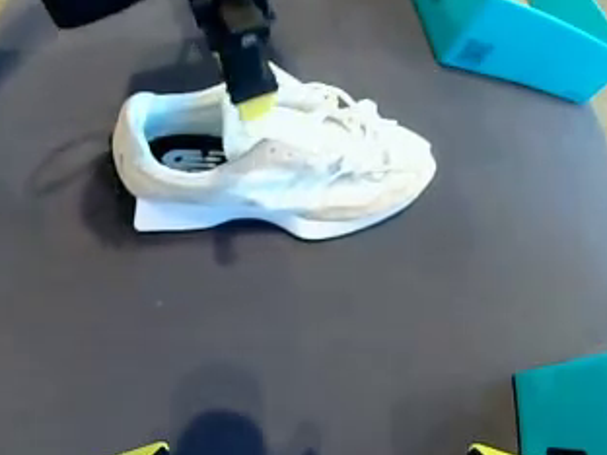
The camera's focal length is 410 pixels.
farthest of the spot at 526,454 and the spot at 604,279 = The spot at 604,279
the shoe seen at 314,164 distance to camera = 30.0 centimetres
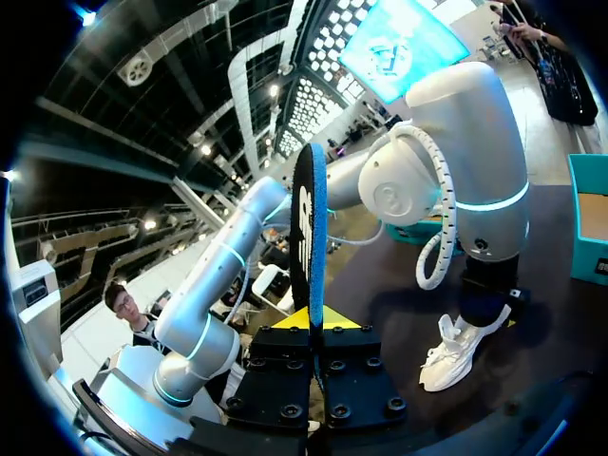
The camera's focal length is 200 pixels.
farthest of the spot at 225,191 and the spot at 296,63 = The spot at 225,191
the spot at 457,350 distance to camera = 27.1 centimetres
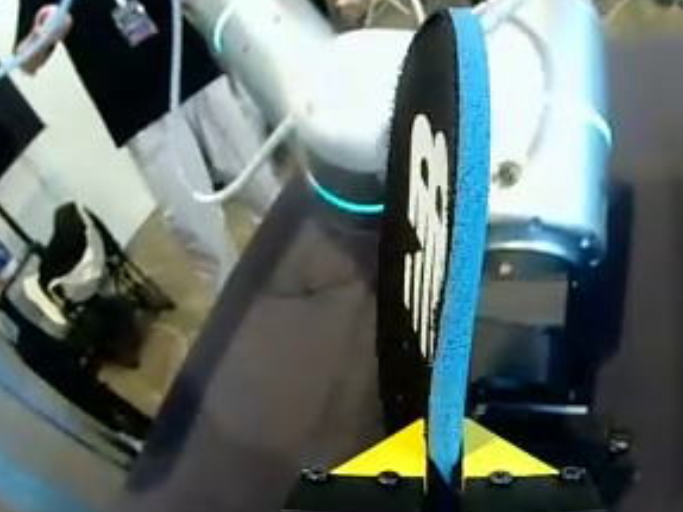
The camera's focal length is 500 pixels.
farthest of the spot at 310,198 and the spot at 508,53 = The spot at 310,198
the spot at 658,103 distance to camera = 44.6 centimetres
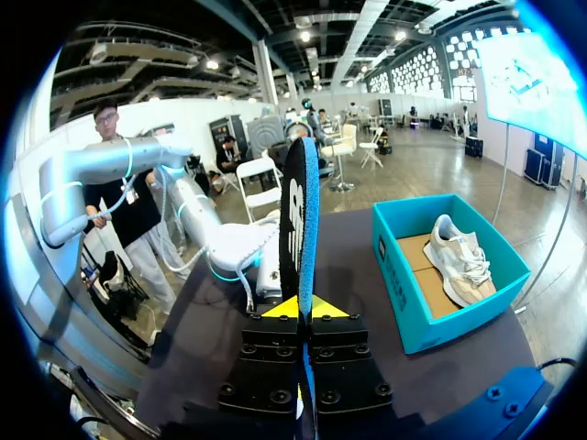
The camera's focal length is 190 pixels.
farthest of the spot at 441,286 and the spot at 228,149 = The spot at 228,149
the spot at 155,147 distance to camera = 36.3 centimetres
